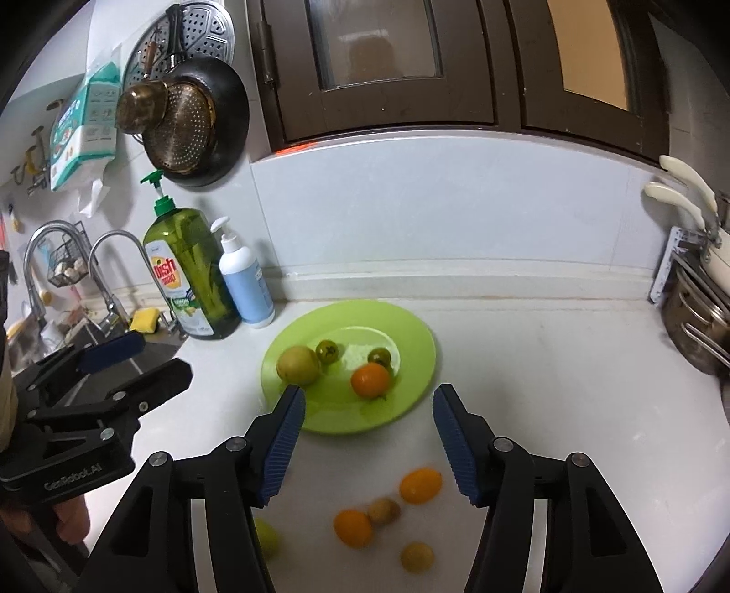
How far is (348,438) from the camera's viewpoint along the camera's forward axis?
272 millimetres

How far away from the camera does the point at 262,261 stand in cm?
46.7

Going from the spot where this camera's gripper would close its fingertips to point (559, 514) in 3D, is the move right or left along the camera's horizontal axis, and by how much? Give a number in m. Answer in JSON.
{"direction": "right", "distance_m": 0.051}

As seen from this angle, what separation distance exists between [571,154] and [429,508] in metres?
0.459

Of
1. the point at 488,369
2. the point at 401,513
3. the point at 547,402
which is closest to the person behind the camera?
the point at 401,513

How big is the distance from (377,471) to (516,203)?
0.378 meters

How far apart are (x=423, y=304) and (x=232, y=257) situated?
0.299 metres

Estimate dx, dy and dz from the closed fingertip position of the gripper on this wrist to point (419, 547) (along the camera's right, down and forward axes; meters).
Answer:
(0.038, 0.144, 0.030)

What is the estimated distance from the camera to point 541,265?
1.251 ft

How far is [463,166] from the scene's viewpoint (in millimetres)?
319

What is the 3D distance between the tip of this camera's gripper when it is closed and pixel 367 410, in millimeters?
167

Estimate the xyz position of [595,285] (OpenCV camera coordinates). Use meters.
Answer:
(0.388, -0.049, 0.363)

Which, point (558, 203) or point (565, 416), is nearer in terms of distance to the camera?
point (565, 416)

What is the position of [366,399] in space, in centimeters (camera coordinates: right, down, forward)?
(-0.2, 9.4, 29.9)

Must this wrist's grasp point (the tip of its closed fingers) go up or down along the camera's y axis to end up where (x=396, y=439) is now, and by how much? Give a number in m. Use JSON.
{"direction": "down", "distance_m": 0.091}

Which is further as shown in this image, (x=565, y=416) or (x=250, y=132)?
(x=250, y=132)

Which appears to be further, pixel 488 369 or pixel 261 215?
pixel 261 215

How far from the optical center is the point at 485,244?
38.5 cm

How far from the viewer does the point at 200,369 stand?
381 mm

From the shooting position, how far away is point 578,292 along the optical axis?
379 mm

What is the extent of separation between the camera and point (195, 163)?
318 mm

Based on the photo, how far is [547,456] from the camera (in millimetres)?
213

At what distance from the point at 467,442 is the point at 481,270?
371 millimetres

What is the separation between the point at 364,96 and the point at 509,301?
391mm

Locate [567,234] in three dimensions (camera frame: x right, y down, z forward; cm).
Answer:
(30.8, -12.2, 34.2)

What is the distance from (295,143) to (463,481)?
18.85 inches

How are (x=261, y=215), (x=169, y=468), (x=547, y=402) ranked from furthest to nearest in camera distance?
1. (x=261, y=215)
2. (x=547, y=402)
3. (x=169, y=468)
